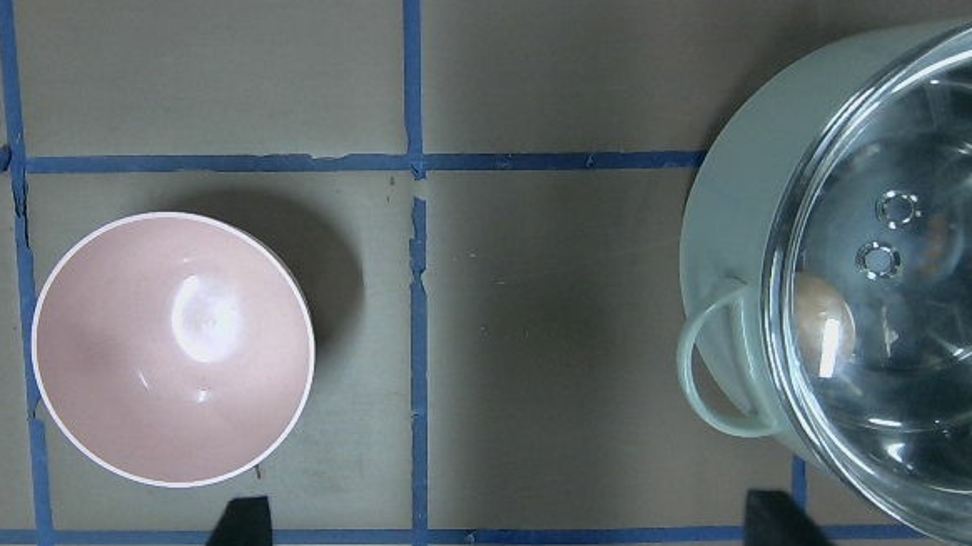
How far left/right must the TCP travel to sit in line with the lid in centimeters? -> Right: 22.5 centimetres.
From the tips of the fingers, how far forward along the approach axis is the lid in centimeters? -> 27.8 centimetres.
What's the image-vertical offset of the lid from the gripper's line in the wrist camera in centimeters? -> Up: 0.7 centimetres.
